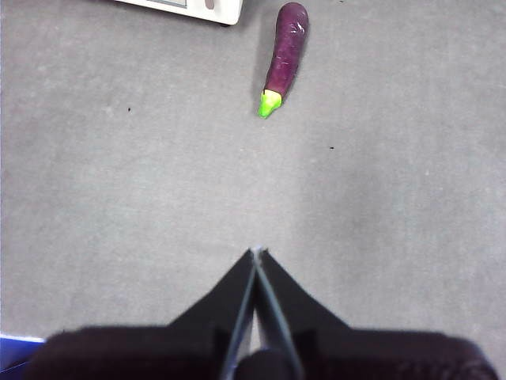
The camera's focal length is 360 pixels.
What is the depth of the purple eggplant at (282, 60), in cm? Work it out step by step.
True span ≈ 3.5 cm
Opposite edges: (272, 58), (298, 64)
Span in pixels = √((298 - 272)² + (64 - 58)²) = 27 px
Distance = focal length · true span / span in pixels = 360 · 3.5 / 27 = 46.7 cm
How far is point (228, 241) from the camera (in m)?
0.387
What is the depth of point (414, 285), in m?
0.399
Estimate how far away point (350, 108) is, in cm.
47.1
